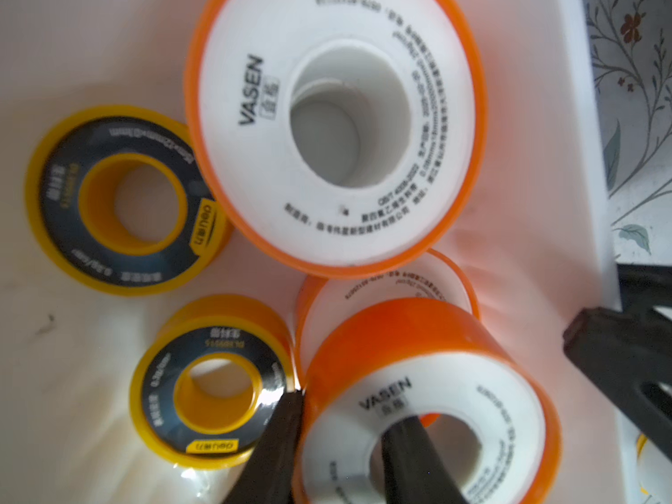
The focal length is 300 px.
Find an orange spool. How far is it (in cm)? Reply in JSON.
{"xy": [238, 106], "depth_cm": 6.0}
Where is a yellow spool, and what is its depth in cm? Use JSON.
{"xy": [202, 431], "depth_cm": 10.4}
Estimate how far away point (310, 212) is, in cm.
6.5
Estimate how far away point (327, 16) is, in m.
0.061
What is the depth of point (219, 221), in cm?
9.5
